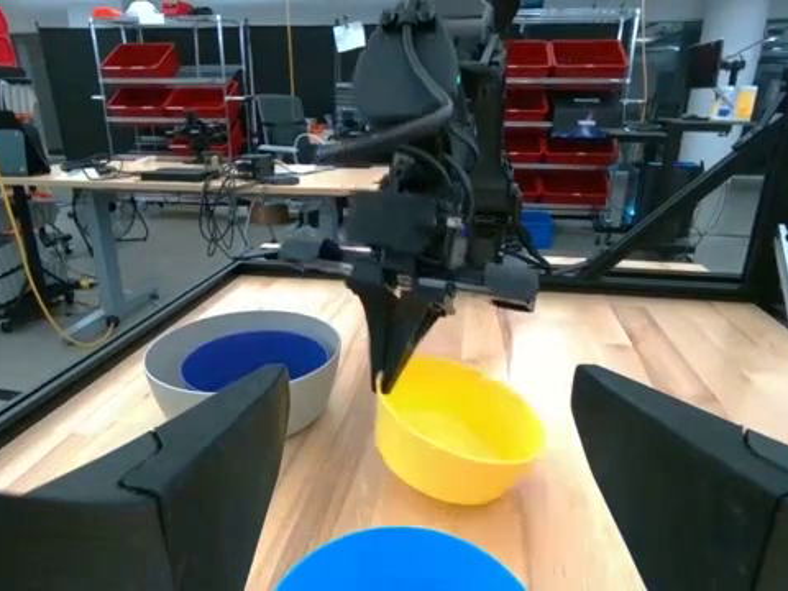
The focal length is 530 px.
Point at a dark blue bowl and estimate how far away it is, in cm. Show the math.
Pixel: (227, 358)
Edges: (180, 369), (323, 348)
Size in pixels = √((323 - 180)² + (369 - 348)²) = 145 px
Physical size ≈ 12.4 cm
Depth = focal length · physical size / size in pixels = 530 · 12.4 / 145 = 45.3 cm
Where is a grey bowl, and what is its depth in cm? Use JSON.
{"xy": [173, 347], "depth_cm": 45.6}
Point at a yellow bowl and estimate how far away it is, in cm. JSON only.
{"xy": [465, 458], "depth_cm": 31.5}
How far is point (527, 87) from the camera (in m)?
3.699
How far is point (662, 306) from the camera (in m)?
0.688
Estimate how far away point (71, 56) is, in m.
4.027
